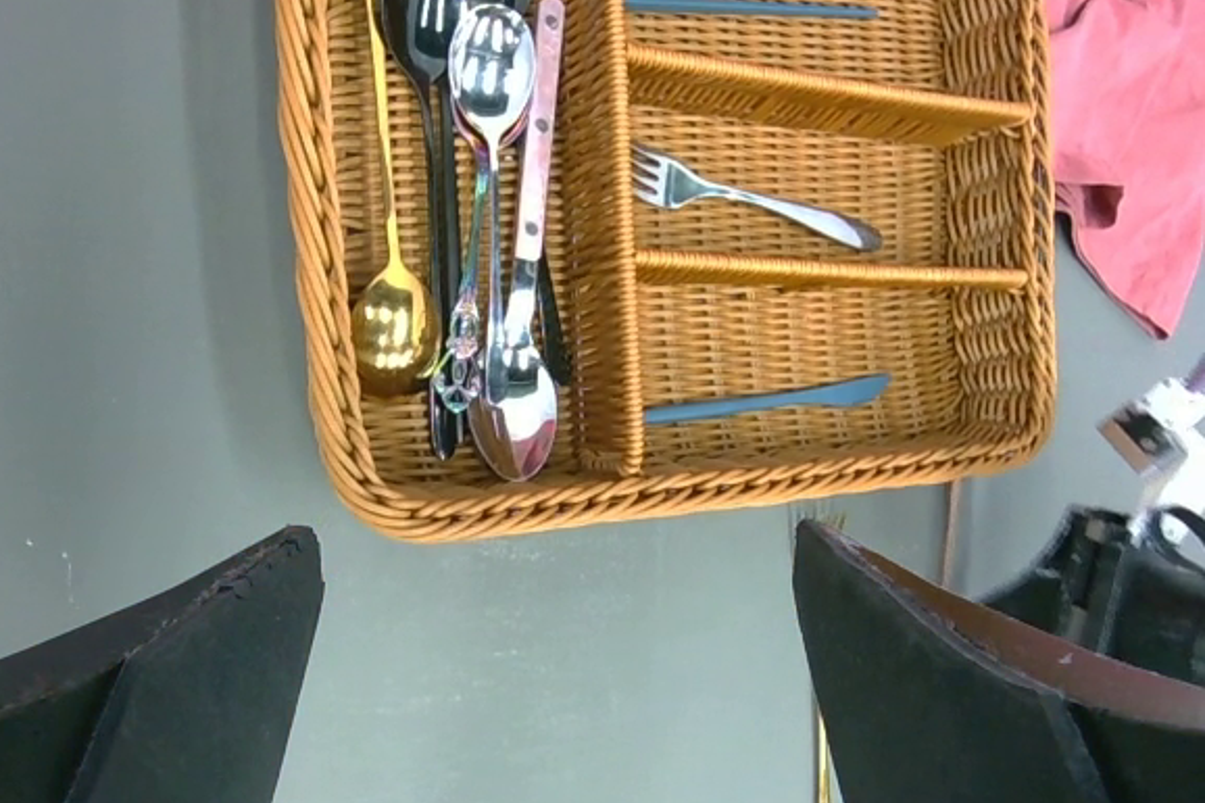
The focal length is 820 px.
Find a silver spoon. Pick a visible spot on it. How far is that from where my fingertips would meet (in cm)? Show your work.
Where the fingertips would meet: at (553, 542), depth ≈ 14.9 cm
Silver spoon: at (493, 61), depth ≈ 32.8 cm
Forward = object depth - fingertip depth = 32.8 - 14.9 = 17.9 cm
Right of the fingertips ≈ -2.3 cm
Down from the fingertips ≈ -17.1 cm
Straight-line distance = √(forward² + right² + down²) = √(17.9² + (-2.3)² + (-17.1)²) = 24.9 cm
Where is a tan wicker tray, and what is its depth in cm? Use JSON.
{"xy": [901, 122], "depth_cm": 42.6}
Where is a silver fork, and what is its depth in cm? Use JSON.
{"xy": [666, 184], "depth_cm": 38.9}
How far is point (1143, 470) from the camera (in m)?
0.406
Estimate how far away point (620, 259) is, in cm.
32.8
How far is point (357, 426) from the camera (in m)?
0.282
